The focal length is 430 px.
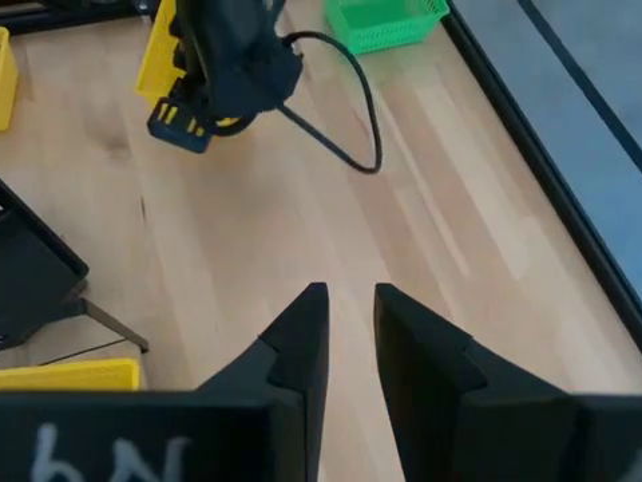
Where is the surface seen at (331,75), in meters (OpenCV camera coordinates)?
(0.013, -0.226, 0.586)

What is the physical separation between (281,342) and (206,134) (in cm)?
34.3

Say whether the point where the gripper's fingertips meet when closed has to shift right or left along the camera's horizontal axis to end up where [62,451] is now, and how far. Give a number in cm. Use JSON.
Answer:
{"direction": "left", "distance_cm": 2.6}

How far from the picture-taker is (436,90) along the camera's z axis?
0.607 m

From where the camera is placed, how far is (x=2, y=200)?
0.432 metres

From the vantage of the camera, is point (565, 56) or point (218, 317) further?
point (565, 56)

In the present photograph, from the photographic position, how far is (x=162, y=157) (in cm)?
49.9

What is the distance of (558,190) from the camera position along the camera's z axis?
1.839ft

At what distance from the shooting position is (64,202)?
460 mm

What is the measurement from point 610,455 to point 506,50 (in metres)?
2.293

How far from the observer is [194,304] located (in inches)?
17.29

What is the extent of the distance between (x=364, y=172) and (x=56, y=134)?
1.202 ft

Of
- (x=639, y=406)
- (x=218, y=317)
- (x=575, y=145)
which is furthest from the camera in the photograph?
(x=575, y=145)

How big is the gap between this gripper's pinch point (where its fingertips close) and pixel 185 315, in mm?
360

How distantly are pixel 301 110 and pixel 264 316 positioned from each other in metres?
0.274

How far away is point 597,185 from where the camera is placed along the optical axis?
1.780 meters

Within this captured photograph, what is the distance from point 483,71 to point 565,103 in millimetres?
1605

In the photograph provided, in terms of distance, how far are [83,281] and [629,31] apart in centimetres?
272.2

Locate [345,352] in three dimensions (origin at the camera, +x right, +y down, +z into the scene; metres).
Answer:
(0.025, 0.116, 0.446)

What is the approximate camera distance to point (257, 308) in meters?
0.449

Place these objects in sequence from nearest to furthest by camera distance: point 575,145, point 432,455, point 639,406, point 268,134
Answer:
point 639,406 → point 432,455 → point 268,134 → point 575,145

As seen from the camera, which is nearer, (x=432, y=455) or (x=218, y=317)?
(x=432, y=455)

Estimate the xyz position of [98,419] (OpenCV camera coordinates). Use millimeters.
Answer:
(-17, 14, 32)

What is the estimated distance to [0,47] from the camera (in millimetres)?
463

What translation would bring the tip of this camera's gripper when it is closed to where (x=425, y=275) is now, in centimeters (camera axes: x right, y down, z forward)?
(11.3, 2.0, 38.8)

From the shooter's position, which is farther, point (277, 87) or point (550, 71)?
point (550, 71)

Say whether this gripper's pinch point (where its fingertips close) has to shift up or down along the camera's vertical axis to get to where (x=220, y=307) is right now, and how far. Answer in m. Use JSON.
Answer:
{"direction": "down", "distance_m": 0.050}
